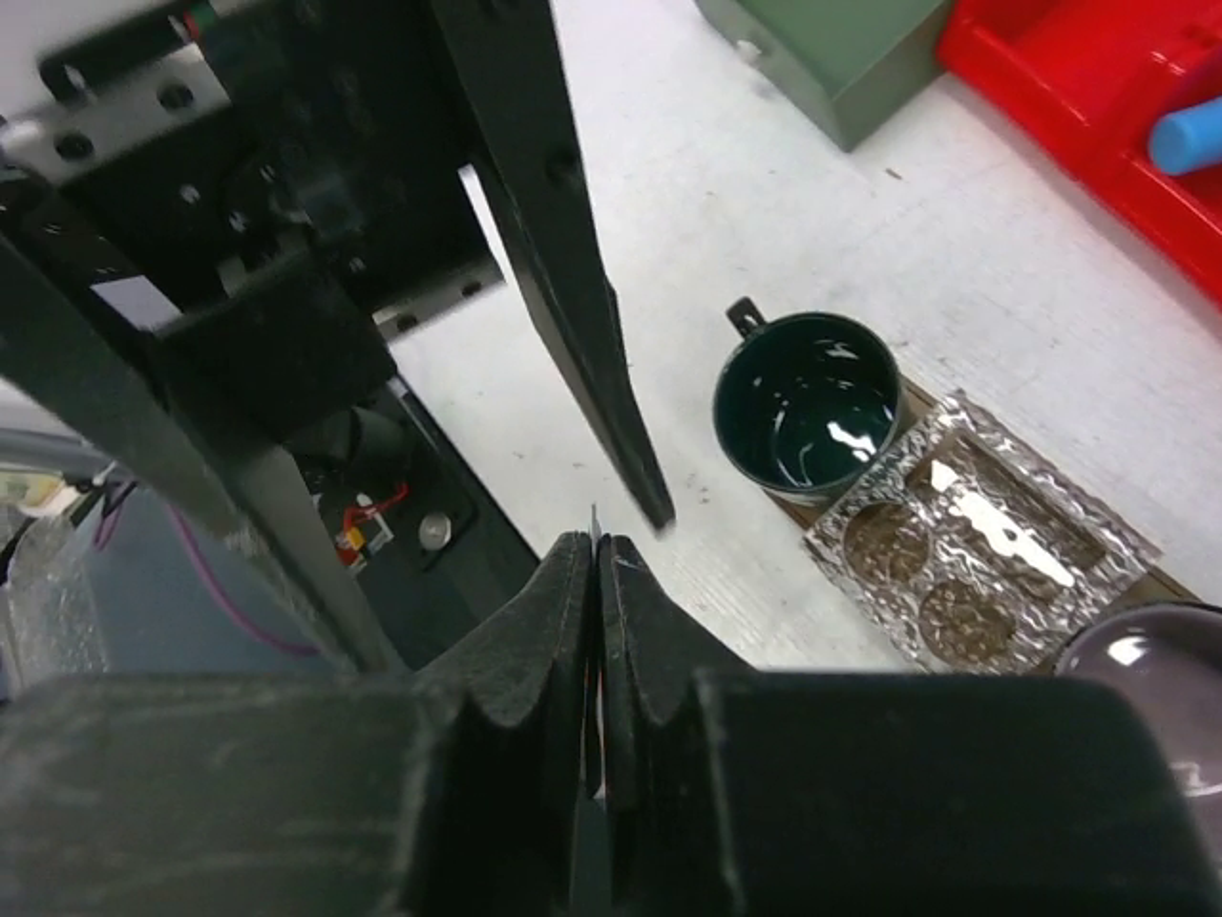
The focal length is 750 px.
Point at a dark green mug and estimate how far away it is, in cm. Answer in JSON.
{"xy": [808, 402], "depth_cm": 43.0}
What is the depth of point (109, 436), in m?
0.141
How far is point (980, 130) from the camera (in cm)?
44.9
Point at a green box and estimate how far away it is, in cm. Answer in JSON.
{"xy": [846, 58], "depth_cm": 49.9}
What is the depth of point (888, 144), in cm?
47.5
